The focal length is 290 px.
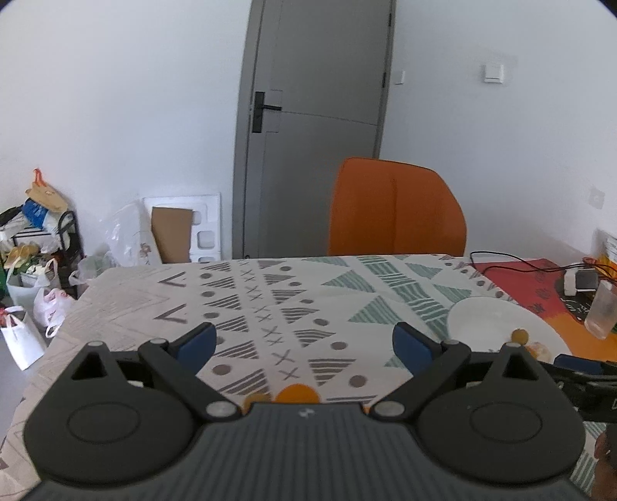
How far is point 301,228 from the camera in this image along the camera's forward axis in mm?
1766

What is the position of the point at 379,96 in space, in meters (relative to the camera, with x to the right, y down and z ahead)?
(0.454, -0.997, 1.545)

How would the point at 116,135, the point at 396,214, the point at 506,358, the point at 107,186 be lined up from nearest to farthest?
the point at 506,358, the point at 396,214, the point at 116,135, the point at 107,186

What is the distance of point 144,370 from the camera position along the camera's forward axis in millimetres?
82

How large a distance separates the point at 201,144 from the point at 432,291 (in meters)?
1.410

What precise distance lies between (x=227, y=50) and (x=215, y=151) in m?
0.586

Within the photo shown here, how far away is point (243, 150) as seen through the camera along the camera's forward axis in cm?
147.5

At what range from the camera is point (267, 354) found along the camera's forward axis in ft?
0.918

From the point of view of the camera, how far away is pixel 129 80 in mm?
1108

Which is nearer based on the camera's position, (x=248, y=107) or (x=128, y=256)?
(x=128, y=256)

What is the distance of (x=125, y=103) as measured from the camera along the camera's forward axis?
1158mm

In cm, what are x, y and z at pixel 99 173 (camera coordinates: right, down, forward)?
(-117.0, -47.6, 126.6)

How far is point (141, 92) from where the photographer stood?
3.826 ft

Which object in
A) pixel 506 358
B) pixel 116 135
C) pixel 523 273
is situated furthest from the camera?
pixel 116 135

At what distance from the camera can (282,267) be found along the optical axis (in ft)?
1.508

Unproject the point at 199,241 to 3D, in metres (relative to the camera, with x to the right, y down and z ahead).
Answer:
(-0.619, -0.090, 1.596)

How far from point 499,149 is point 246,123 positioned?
4.052ft

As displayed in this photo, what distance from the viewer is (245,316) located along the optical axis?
1.115 feet

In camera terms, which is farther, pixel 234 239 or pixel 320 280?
pixel 234 239

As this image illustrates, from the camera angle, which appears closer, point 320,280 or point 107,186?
point 320,280

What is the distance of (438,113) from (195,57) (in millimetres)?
1283

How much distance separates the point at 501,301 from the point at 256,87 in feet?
4.914

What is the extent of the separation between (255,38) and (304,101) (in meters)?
0.477
